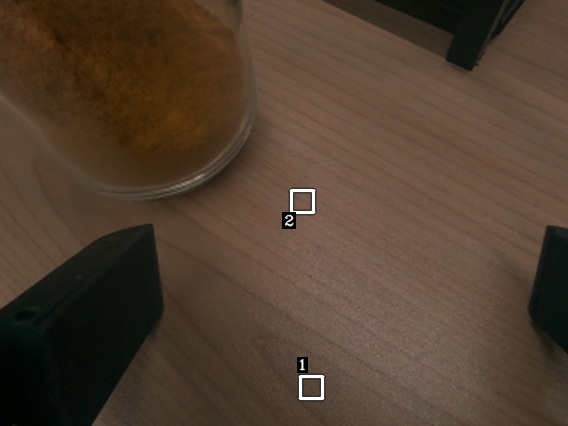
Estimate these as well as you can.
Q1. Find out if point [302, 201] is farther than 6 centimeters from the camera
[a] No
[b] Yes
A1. b

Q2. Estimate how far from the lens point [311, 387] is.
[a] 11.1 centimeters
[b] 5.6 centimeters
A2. a

